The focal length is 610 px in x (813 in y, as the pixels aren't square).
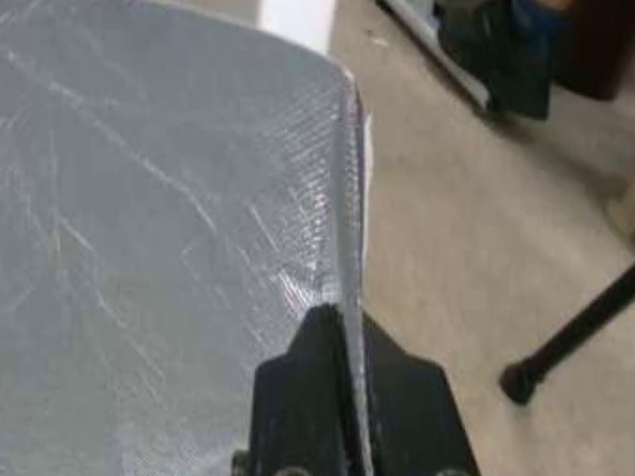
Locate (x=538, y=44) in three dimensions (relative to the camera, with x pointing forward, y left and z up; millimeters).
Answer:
(1079, -372, 243)

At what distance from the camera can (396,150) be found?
86.1 centimetres

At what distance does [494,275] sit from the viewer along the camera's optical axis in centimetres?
67.4

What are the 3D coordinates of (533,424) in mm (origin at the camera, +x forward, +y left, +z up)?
(516, -183, -119)

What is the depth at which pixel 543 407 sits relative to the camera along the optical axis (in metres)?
0.534

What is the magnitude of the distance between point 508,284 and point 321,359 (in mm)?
582

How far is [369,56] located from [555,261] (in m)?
0.500

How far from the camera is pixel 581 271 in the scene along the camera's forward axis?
28.84 inches

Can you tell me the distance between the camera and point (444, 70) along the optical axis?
1154 mm

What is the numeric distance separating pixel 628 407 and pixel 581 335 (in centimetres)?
12.5

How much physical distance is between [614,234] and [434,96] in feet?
1.115

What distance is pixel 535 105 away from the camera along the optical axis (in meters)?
1.093

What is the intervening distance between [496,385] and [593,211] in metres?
0.420

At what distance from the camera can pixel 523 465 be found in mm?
477

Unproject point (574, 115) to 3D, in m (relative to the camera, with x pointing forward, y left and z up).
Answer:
(1.180, -0.477, 0.168)

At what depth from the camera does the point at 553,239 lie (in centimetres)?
77.7

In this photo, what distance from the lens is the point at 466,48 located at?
44.39 inches
